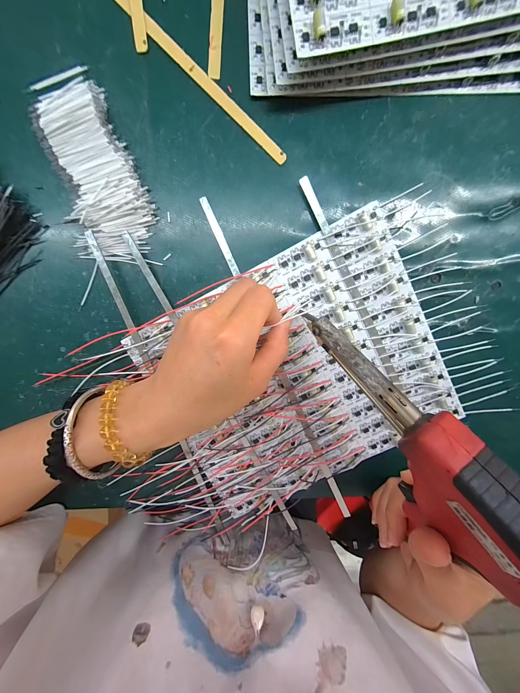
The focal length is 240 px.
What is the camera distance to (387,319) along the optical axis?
19.9 cm

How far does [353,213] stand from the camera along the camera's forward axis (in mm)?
187

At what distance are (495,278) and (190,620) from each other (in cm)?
35.0

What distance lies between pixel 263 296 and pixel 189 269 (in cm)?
8.4

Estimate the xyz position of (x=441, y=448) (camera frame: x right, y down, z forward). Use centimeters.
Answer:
(8.9, 5.0, 11.8)

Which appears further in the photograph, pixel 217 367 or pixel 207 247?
pixel 207 247

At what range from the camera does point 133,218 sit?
0.609 ft

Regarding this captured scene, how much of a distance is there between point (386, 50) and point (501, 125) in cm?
10.9

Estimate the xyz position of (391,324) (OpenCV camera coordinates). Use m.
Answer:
(0.109, -0.018, 0.201)

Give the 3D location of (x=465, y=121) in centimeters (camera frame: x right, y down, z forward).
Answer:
(15.4, -16.9, 18.1)

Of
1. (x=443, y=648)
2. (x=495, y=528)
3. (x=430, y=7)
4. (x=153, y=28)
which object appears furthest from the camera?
(x=443, y=648)

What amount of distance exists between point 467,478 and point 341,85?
0.834 feet

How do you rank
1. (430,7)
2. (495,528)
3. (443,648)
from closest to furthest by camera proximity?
(495,528) < (430,7) < (443,648)

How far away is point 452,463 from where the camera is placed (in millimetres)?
114

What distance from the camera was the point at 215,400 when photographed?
0.476 feet

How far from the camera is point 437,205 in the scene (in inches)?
7.40

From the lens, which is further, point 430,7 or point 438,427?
point 430,7

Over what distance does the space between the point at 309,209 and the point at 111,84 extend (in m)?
0.169

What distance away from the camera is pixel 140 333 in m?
0.202

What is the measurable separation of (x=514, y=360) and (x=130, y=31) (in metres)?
0.389

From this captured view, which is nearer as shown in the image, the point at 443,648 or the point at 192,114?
the point at 192,114

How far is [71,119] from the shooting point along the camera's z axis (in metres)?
0.170

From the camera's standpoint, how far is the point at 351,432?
8.61 inches
